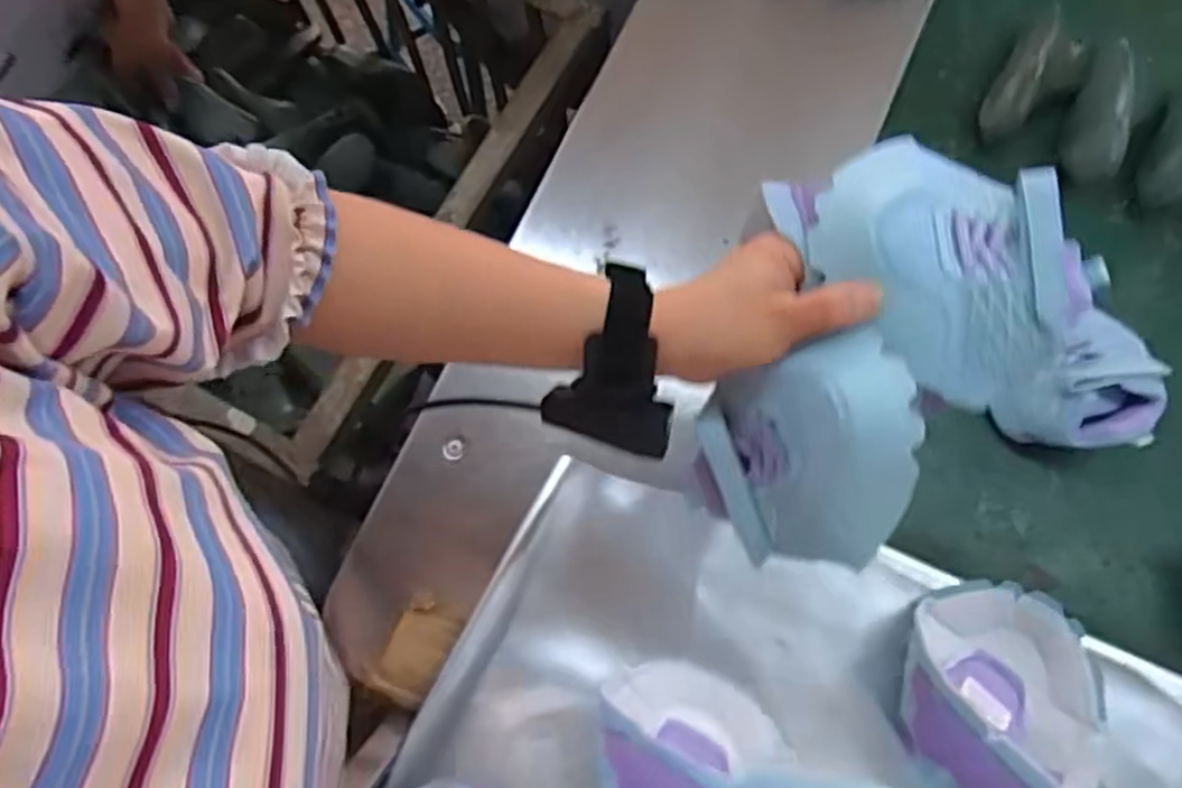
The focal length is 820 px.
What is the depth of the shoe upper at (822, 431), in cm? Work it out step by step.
Edges: (859, 327), (857, 569)
Actual size ≈ 12.6 cm
Apparent size = sqrt((859 - 857)^2 + (569 - 327)^2) = 242 px
Depth = focal length * actual size / apparent size = 820 * 12.6 / 242 = 42.7 cm
